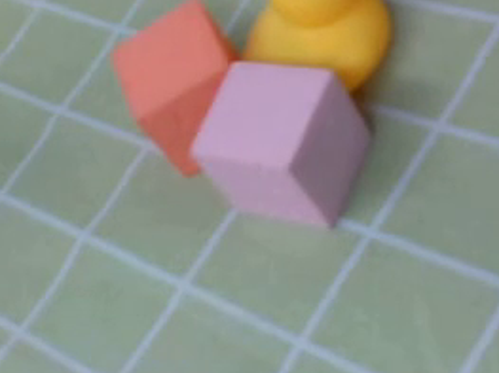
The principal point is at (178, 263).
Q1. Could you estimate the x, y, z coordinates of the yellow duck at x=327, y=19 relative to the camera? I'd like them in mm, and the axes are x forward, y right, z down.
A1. (357, 46, -76)

